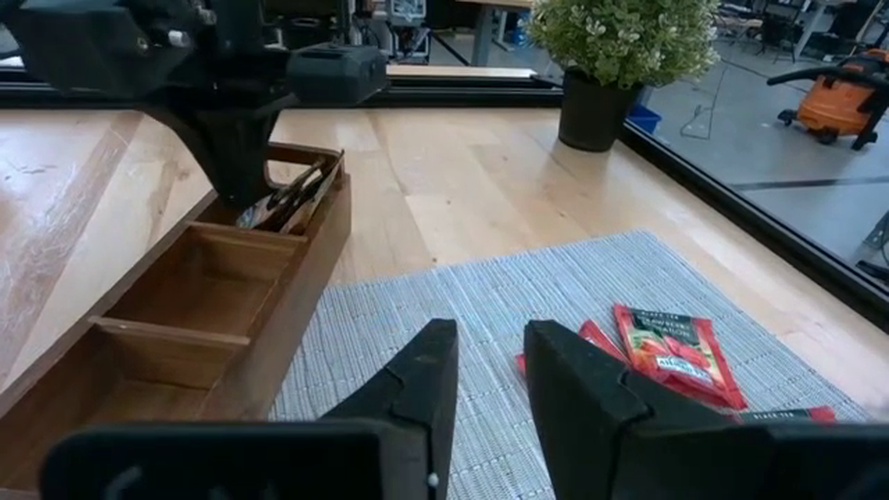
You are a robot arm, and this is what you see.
[request] Which side of the fingers is the red strawberry sachet located at <674, 352> on, and how far over (millimetres)? Format: JSON Use signs: + is right.
[reply] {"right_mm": 128}
[request] How far forward must the end effector still travel before its fingertips draw even with the red strawberry sachet located at <674, 352> (millimetres)? Format: JSON
[reply] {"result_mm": 139}
